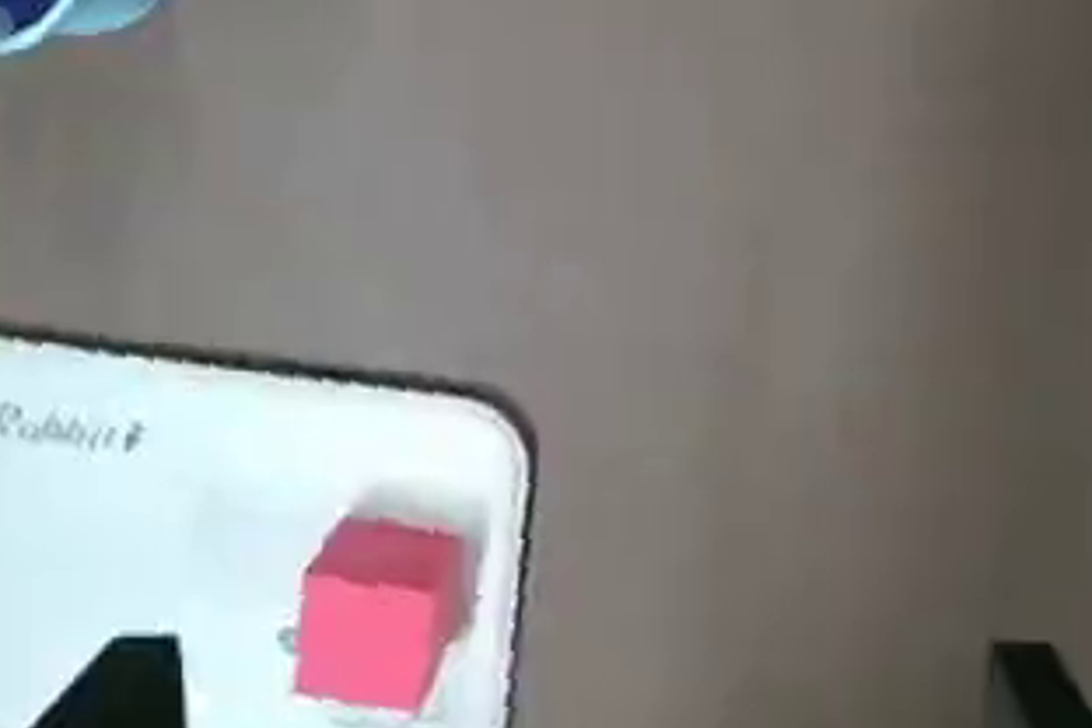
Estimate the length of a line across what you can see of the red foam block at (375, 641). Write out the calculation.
True span ~ 8.6 cm
Edges: (363, 710), (398, 520)
Apparent span = sqrt((398 - 363)**2 + (710 - 520)**2) = 193 px
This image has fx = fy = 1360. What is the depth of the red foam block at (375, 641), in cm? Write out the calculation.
Distance = focal length * true span / apparent span = 1360 * 8.6 / 193 = 60.6 cm
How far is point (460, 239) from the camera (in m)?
0.632
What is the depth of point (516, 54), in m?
0.614
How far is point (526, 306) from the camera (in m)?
0.636
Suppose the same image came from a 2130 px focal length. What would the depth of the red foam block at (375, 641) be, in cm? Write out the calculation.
Distance = focal length * true span / apparent span = 2130 * 8.6 / 193 = 94.9 cm
